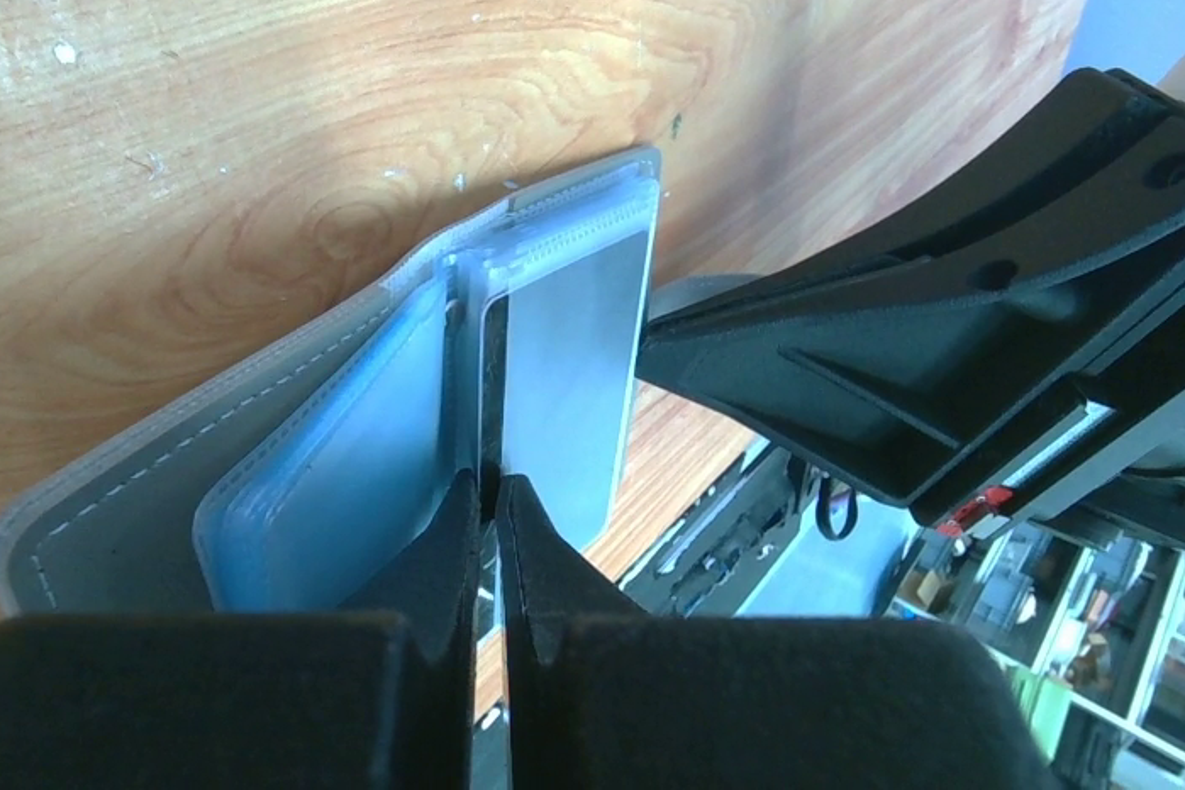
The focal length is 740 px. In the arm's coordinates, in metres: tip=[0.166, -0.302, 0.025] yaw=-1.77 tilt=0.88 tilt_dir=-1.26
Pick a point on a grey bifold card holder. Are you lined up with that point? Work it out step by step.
Grey bifold card holder: at (239, 509)
Where the gripper would land if lowered vertically: (434, 446)
Error right in the image ≈ -0.053 m
Error up in the image ≈ 0.021 m, after correcting for the viewing angle (in raw pixels, the point is below the landing spot)
Image right, in the arm's axes = (cos(yaw), sin(yaw)) = (cos(-1.77), sin(-1.77)) = (-0.198, -0.980)
Image up, in the arm's axes = (-sin(yaw), cos(yaw)) = (0.980, -0.198)
Move = error right × image right + error up × image up = -0.053 × (-0.198, -0.980) + 0.021 × (0.980, -0.198) = (0.031, 0.048) m
Goal = tip + move = (0.166, -0.302) + (0.031, 0.048) = (0.197, -0.254) m
Distance to move = √(0.031² + 0.048²) = 0.057 m
Lined up (within 0.02 m)? 0.057 ≥ 0.02, so no
